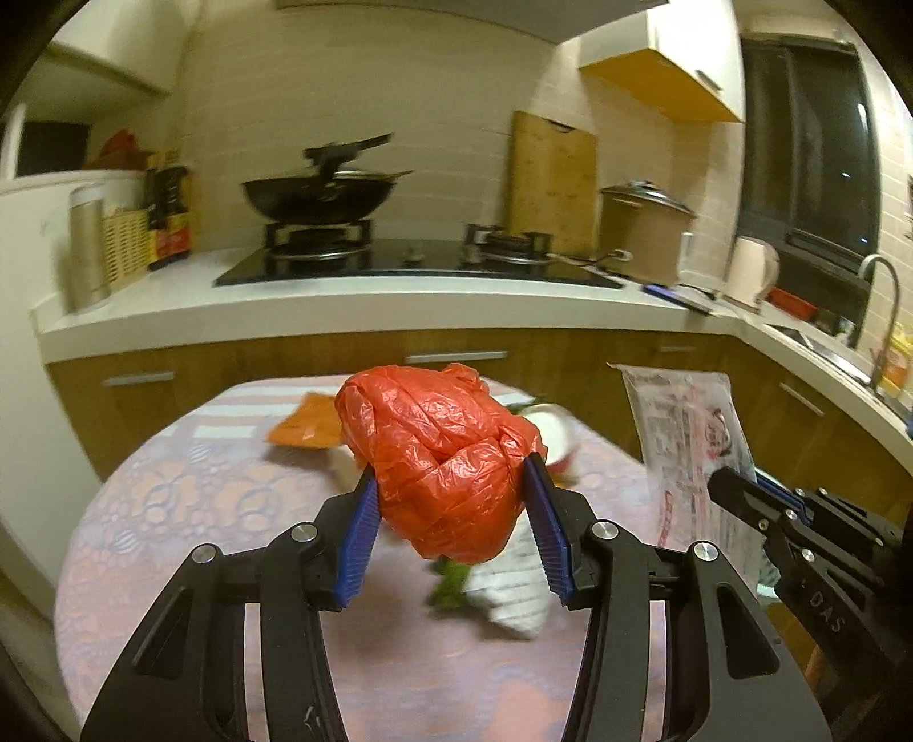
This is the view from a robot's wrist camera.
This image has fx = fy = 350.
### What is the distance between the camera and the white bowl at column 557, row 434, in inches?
10.6 in

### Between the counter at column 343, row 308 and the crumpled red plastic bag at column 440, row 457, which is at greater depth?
the counter

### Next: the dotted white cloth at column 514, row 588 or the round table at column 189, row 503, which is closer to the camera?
the dotted white cloth

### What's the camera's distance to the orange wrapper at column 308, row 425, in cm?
30.8 cm

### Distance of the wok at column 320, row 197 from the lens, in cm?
48.3 cm

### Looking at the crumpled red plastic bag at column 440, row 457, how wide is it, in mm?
78 mm

